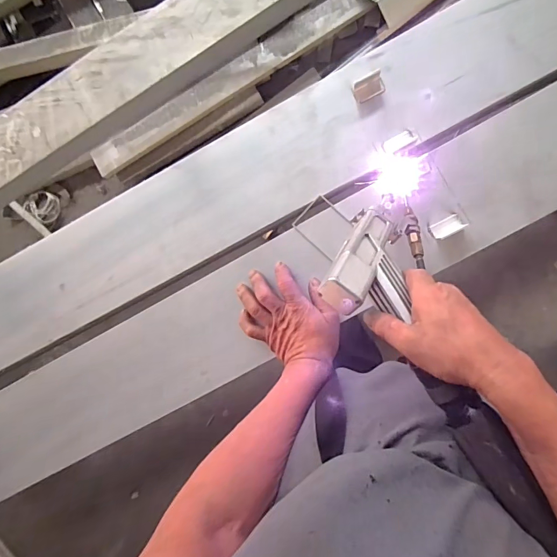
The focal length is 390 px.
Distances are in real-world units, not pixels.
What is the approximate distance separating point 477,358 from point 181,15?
699 millimetres

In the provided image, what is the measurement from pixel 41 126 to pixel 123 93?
0.528ft

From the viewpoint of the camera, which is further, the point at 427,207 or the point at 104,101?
the point at 104,101

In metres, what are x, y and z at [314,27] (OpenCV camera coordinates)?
(0.116, -0.804, 1.147)

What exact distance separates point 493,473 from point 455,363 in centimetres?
10.4

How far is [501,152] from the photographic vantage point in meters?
0.499

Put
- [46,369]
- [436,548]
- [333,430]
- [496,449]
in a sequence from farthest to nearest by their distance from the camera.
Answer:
[46,369], [333,430], [496,449], [436,548]

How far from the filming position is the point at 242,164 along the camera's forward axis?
55.1 cm

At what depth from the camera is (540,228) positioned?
115.2 centimetres

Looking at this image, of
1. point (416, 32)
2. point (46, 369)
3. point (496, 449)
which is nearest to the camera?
point (496, 449)

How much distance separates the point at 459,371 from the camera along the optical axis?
325 mm

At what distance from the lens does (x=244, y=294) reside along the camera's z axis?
21.87 inches

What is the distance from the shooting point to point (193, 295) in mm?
589

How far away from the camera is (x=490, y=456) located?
343 mm

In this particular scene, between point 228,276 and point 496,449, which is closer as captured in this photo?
point 496,449

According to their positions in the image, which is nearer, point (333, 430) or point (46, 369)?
point (333, 430)

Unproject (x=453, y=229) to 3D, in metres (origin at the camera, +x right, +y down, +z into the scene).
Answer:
(0.240, -0.070, 0.514)

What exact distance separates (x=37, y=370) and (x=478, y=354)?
24.70 inches

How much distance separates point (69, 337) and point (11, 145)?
38.1cm

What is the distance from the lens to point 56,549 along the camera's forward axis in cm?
156.1

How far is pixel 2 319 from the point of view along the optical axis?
0.650 m

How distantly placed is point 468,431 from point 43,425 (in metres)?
0.618

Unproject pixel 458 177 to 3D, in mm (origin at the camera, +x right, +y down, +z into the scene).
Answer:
(249, -142, 509)
